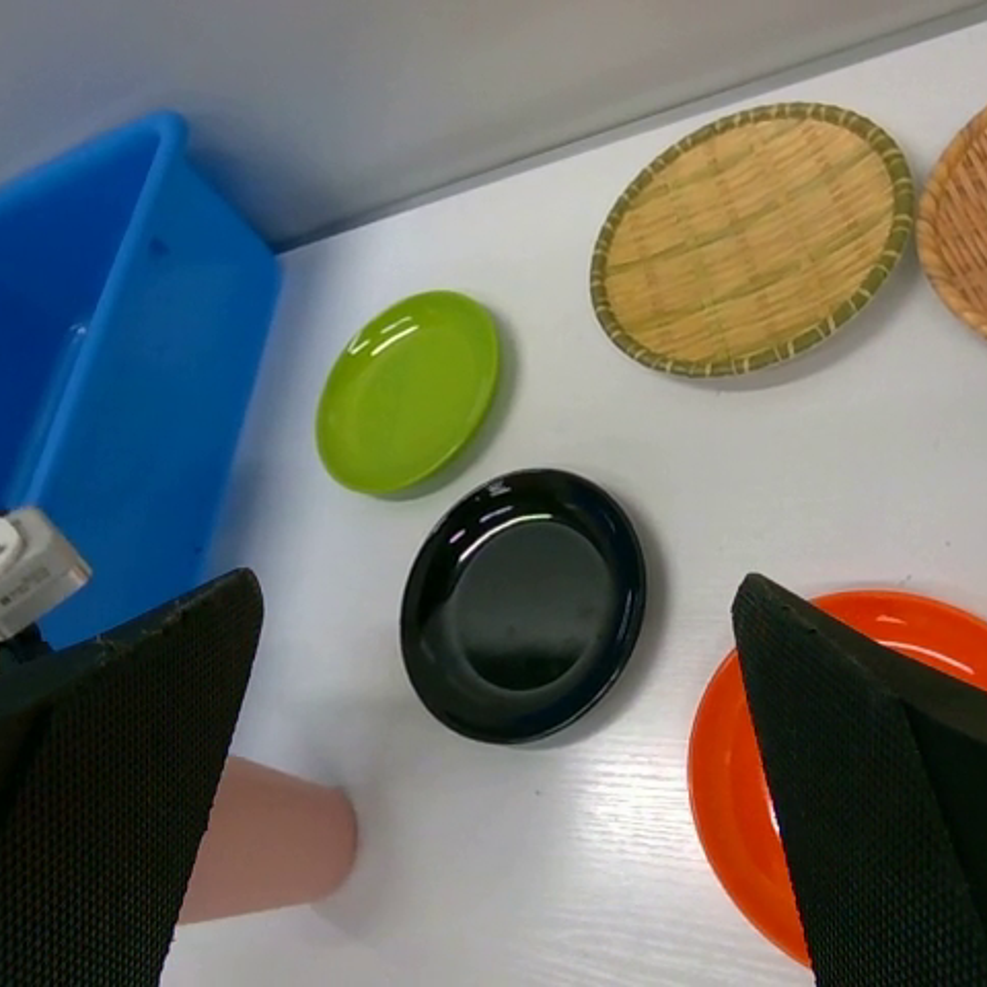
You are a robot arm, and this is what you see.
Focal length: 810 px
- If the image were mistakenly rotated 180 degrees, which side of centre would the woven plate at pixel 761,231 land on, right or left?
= left
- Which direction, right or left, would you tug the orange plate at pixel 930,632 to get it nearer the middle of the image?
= left
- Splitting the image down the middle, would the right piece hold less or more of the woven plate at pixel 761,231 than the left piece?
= more
